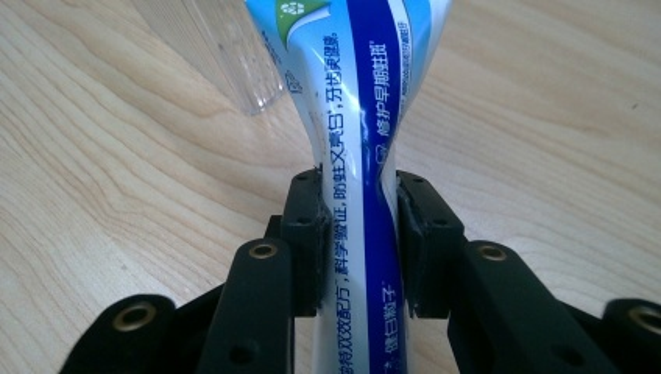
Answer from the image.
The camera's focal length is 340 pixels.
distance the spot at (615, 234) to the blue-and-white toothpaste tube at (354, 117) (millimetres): 143
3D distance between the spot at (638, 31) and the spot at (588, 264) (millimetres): 138
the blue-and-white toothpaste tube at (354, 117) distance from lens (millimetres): 78
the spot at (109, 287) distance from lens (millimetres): 151
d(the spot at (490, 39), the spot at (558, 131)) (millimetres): 63
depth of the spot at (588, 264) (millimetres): 144
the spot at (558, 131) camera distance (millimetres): 166
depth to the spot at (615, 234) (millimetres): 148
